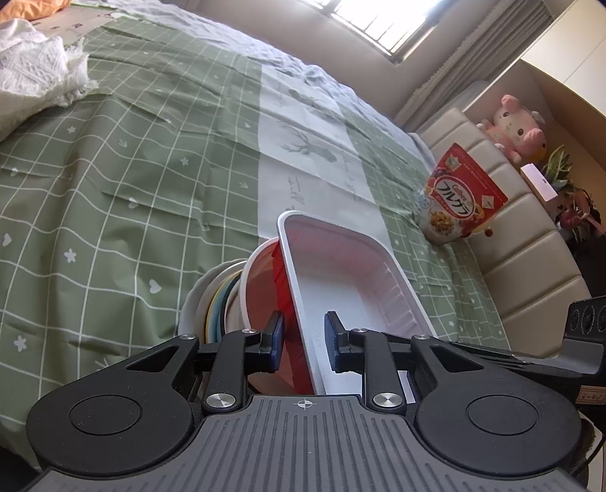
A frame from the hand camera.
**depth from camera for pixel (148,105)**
38.6 cm.

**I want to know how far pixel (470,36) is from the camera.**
141.1 cm.

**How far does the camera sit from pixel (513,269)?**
76.9 cm.

